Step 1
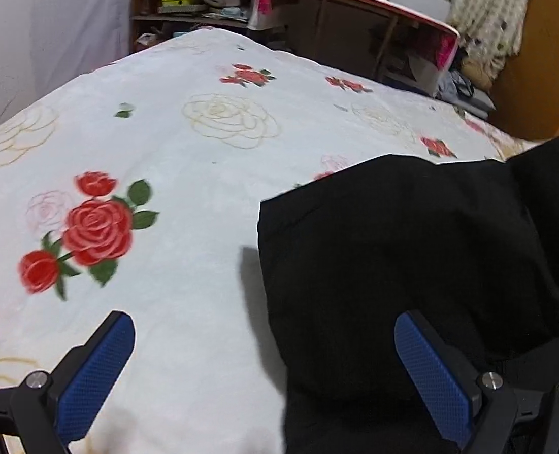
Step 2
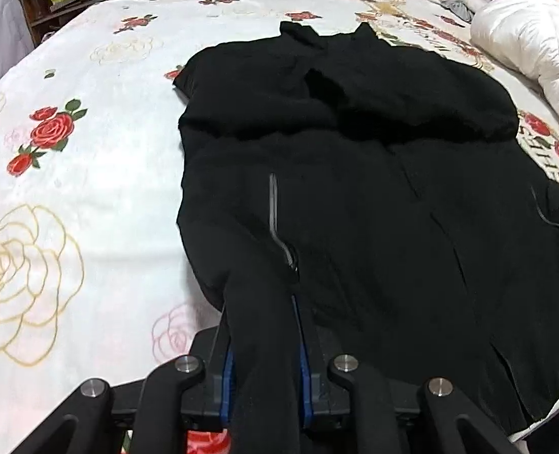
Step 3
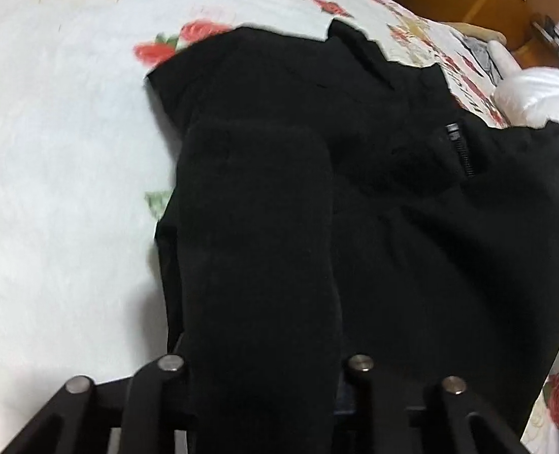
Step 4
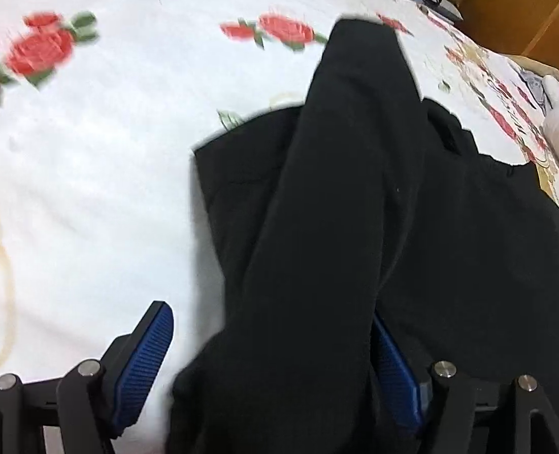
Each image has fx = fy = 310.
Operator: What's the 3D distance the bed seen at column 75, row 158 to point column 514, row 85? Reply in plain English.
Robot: Approximately 53.4 in.
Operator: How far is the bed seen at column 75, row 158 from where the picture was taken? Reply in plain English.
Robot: 7.7 in, roughly.
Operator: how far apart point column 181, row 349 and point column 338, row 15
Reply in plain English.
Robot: roughly 24.6 in
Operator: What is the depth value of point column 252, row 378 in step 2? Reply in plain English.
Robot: Depth: 4.1 in.
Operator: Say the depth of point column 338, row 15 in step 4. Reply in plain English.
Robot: Estimated at 20.1 in.
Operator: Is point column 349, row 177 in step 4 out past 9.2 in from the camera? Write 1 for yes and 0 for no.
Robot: 0
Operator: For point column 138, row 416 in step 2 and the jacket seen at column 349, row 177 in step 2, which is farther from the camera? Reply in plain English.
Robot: Probably the jacket seen at column 349, row 177 in step 2.
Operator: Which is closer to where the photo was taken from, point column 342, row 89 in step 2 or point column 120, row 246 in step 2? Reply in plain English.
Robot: Point column 120, row 246 in step 2 is nearer.
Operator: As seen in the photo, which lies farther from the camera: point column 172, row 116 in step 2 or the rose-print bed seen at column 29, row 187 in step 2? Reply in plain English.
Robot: I'd go with point column 172, row 116 in step 2.
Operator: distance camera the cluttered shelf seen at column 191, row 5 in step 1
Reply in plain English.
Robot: 50.8 in or so.
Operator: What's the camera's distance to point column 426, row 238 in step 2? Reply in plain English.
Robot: 10.7 in or so.
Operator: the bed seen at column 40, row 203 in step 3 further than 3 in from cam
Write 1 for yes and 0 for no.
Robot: 1
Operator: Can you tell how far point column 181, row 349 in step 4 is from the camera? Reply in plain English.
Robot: Somewhere near 6.6 in.
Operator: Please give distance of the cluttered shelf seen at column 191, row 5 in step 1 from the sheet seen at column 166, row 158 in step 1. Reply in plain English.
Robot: They're about 55.6 in apart.
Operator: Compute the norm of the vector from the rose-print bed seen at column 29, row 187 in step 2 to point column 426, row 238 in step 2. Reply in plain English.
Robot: It comes to 18.9 in.
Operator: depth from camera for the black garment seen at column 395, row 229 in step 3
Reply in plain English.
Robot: 8.0 in.
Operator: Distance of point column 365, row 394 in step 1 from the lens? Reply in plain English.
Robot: It's about 7.6 in away.
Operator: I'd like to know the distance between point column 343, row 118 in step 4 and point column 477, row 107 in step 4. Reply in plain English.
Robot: Estimated: 22.7 in.
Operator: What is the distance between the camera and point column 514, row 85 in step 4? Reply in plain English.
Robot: Depth: 34.0 in.
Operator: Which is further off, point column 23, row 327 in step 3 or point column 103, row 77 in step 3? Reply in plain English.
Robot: It would be point column 103, row 77 in step 3.
